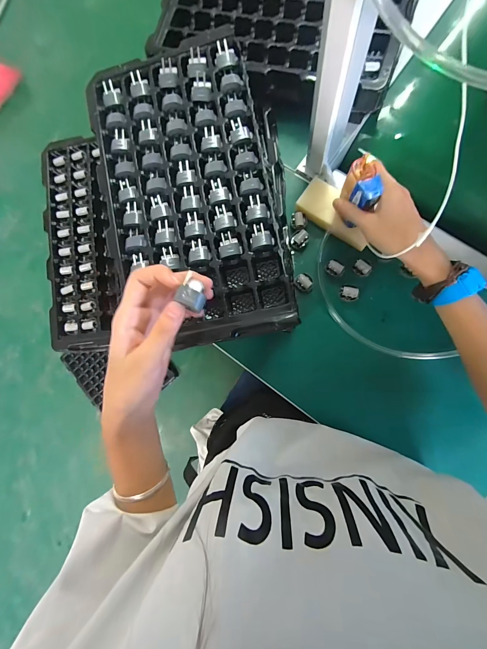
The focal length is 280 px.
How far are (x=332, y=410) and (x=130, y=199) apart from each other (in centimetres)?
40.8

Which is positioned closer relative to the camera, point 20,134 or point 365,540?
point 365,540

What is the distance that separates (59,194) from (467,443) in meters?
0.738

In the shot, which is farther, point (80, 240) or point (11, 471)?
point (11, 471)

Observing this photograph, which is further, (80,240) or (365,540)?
(80,240)

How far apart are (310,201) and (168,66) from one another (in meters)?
0.243

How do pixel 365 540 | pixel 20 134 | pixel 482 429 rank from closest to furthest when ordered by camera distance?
pixel 365 540
pixel 482 429
pixel 20 134

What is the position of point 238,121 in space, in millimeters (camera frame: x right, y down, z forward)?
(-6, -237, 332)

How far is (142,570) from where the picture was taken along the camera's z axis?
223 millimetres

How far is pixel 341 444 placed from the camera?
36.5cm

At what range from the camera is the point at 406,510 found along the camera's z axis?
0.857 ft

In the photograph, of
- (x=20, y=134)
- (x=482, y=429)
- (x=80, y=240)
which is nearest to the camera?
(x=482, y=429)

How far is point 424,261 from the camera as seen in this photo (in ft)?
1.062

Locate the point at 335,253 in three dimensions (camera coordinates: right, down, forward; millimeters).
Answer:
(138, -106, 426)

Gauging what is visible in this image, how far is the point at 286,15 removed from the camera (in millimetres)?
412

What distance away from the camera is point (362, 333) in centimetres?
43.4

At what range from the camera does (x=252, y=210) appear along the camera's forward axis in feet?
1.070

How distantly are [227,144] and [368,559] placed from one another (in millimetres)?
408

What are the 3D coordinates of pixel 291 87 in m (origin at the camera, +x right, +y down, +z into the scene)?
(0.073, -0.355, 0.427)

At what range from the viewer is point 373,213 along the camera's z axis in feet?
1.127

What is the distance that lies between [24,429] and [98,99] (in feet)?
5.159

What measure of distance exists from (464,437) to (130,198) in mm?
537

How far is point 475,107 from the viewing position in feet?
1.499
